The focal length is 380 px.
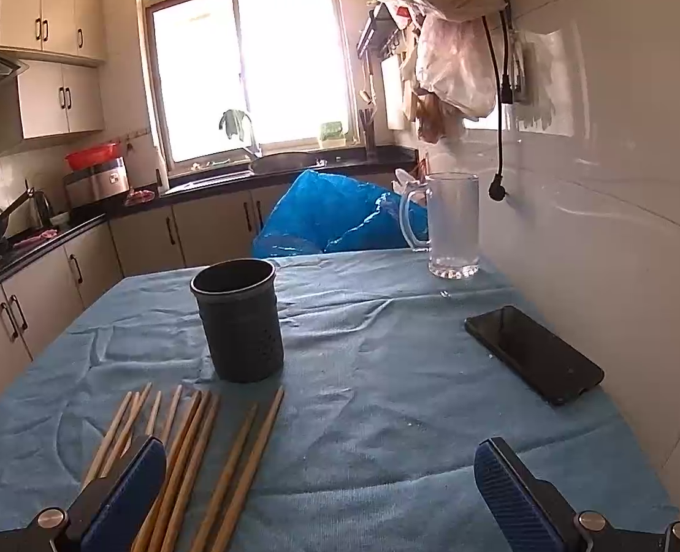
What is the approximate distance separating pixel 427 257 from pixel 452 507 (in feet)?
1.576

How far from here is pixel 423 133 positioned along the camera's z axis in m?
1.117

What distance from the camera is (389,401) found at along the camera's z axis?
1.015ft

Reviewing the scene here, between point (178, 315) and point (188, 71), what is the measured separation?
202.0cm

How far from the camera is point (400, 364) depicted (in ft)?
1.182

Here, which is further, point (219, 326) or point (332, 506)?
point (219, 326)

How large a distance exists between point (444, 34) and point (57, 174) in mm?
2143

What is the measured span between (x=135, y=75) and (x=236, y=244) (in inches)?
51.79

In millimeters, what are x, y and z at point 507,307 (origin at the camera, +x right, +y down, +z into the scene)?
(206, 34, 430)

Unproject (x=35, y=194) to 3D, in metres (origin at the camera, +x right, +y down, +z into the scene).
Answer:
(-1.548, -0.496, 1.453)

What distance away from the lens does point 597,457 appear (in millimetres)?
215

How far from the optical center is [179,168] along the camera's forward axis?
6.879 feet

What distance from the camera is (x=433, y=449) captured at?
0.253 metres

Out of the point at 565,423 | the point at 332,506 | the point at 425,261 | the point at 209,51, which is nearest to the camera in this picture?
the point at 332,506

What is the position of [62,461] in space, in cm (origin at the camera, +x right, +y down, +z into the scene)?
(-25.2, 15.9, 24.1)

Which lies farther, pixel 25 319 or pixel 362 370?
pixel 25 319

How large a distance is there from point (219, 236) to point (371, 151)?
0.913m

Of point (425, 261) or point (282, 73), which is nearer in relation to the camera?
point (425, 261)

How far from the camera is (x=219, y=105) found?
1.994 metres

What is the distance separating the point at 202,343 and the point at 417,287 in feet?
0.979

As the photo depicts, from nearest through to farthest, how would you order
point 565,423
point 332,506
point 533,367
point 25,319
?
point 332,506 → point 565,423 → point 533,367 → point 25,319

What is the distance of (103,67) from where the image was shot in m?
1.713

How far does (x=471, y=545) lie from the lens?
0.172m
